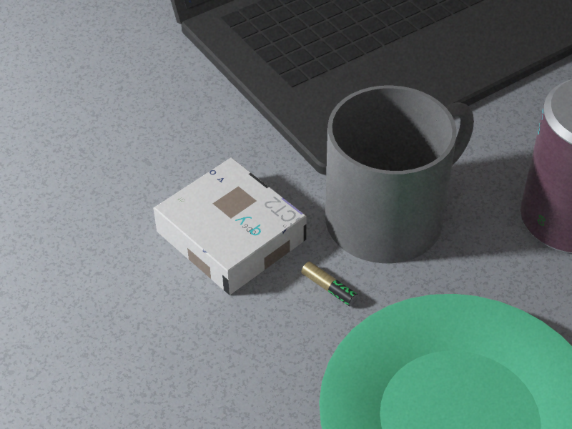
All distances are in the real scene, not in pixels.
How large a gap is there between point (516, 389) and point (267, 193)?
0.223m

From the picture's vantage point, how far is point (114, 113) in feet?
2.871

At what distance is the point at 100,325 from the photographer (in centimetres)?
73.2

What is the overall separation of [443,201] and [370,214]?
0.190 feet

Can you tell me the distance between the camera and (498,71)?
88.7 centimetres

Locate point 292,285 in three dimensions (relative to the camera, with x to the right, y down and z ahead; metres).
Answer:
(0.004, 0.050, 0.754)

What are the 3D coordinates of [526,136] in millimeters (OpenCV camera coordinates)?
(192, -62, 852)

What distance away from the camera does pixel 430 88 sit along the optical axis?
2.868 feet

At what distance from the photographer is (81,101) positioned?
88.5 cm

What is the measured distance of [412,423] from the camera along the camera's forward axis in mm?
675

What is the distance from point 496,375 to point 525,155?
0.213 meters

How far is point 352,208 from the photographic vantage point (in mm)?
737

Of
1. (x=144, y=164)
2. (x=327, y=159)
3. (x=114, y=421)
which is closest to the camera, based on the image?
(x=114, y=421)

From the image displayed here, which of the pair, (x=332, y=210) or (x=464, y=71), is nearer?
(x=332, y=210)

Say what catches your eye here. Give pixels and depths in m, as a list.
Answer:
- box (230,224): 0.756 m

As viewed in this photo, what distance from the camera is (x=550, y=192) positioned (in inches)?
29.01

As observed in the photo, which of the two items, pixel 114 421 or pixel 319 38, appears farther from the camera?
pixel 319 38

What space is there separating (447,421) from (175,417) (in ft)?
0.566
